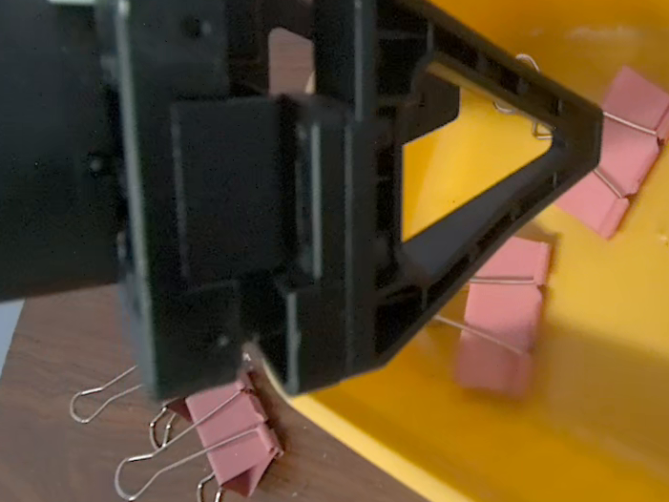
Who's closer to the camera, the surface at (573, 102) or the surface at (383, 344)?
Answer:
surface at (383, 344)
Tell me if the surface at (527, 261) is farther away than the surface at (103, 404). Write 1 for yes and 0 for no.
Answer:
0
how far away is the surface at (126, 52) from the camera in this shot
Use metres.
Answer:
0.108
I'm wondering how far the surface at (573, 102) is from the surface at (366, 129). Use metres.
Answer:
0.066
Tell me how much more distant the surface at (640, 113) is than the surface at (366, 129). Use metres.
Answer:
0.089
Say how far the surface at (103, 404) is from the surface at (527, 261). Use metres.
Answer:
0.319
